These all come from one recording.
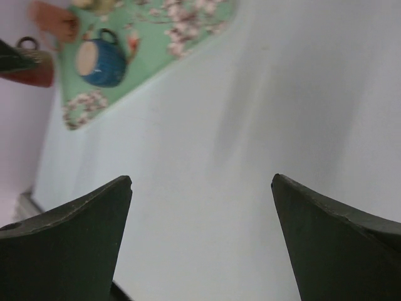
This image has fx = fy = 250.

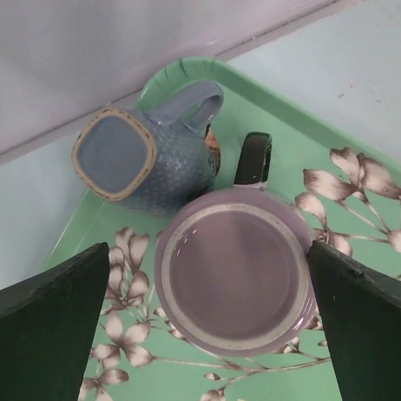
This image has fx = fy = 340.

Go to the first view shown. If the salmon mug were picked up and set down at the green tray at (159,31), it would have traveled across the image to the right.
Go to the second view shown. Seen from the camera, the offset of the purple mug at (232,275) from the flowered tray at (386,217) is 106 mm to the left, 26 mm down and 63 mm back.
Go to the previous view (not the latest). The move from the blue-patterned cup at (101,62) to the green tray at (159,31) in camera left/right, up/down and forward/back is 101 mm to the right, 55 mm up and 3 mm forward.
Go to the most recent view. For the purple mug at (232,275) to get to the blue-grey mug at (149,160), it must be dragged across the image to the left.
